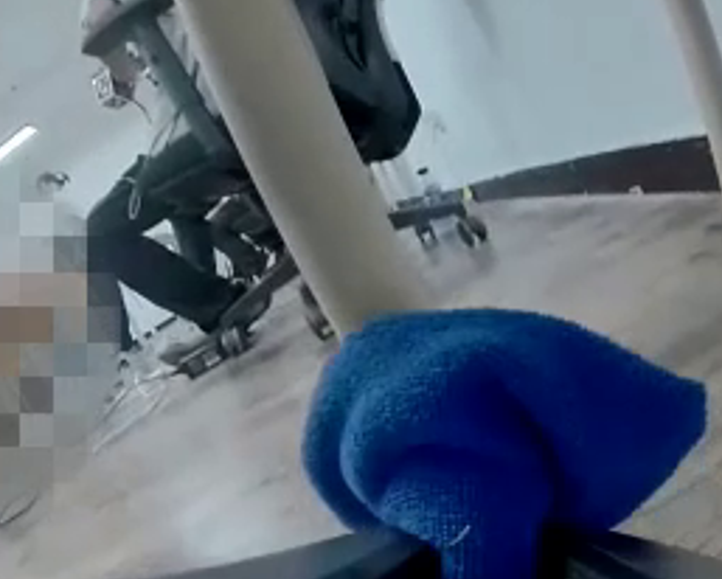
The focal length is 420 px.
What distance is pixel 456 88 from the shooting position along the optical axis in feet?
4.243

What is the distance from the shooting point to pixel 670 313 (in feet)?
0.910

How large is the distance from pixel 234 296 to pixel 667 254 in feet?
3.681

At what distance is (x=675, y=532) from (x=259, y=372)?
75.1cm

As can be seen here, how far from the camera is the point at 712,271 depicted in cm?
29.6

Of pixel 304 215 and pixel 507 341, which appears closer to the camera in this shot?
pixel 507 341

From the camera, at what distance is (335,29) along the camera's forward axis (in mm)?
805

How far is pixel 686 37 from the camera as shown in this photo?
0.219 m

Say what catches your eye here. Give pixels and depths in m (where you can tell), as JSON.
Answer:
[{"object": "blue cloth", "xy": [493, 431], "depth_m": 0.083}, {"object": "chair leg", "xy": [237, 4]}]

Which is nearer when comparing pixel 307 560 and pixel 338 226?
pixel 307 560

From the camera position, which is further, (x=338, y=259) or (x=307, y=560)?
(x=338, y=259)

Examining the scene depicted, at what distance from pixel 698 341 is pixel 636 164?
51.8 centimetres

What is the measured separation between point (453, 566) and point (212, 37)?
141 millimetres

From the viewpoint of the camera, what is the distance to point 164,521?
16.80 inches

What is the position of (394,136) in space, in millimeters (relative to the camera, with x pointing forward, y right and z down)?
(906, 63, -332)

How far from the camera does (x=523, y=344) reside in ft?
0.276

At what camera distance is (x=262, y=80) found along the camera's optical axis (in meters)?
0.107

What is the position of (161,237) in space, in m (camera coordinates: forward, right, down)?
(1.263, -0.585, -0.151)
